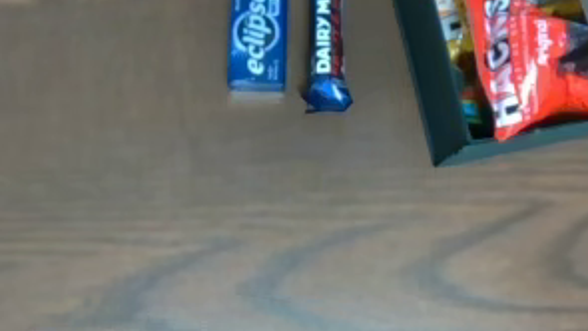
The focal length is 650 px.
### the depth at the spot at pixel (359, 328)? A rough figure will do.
Approx. 43 centimeters

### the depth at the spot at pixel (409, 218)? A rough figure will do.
Approx. 45 centimeters

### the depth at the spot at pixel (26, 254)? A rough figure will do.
Approx. 44 centimeters

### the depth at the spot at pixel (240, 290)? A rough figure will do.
Approx. 44 centimeters

